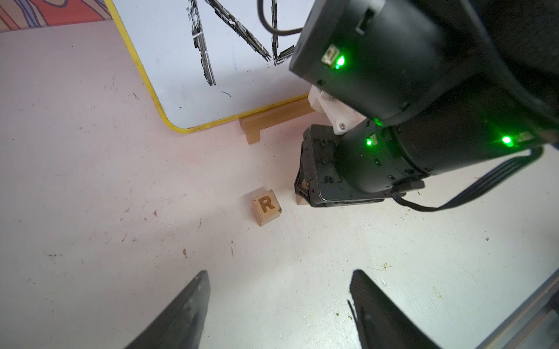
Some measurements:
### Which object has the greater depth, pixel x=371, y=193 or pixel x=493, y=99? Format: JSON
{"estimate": "pixel x=371, y=193"}

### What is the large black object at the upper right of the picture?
A robot arm

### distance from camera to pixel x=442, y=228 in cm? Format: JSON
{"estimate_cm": 29.1}

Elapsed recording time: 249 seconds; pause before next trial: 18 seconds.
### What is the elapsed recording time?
249 seconds

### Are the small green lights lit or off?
Lit

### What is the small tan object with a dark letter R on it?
It is a small wooden block.

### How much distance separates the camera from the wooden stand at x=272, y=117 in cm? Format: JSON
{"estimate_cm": 26.9}

